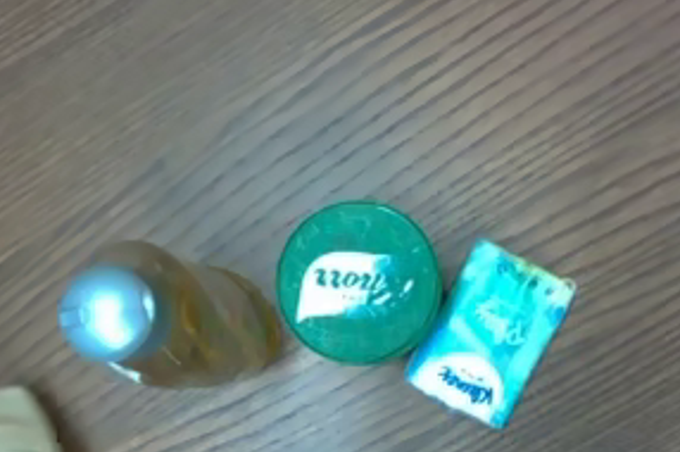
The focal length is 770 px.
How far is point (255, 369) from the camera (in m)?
0.376
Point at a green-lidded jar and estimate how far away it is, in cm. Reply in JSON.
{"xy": [357, 277], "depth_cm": 29.9}
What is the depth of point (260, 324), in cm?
37.2
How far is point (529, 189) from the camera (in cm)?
37.4
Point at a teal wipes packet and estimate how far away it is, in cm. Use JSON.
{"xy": [471, 365], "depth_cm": 35.2}
